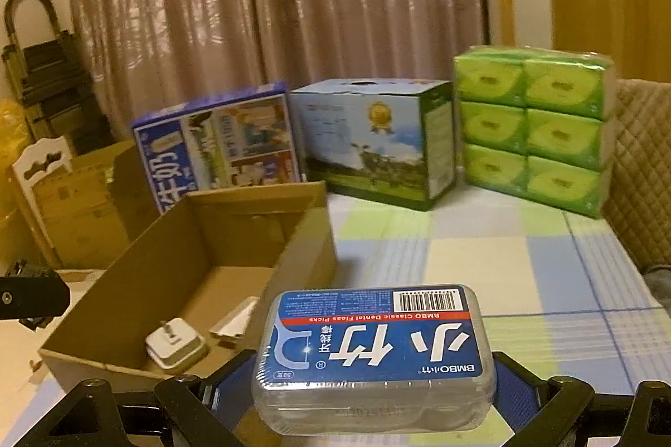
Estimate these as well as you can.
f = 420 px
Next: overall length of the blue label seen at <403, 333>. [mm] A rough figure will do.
67

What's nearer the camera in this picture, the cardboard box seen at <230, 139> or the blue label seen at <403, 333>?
blue label

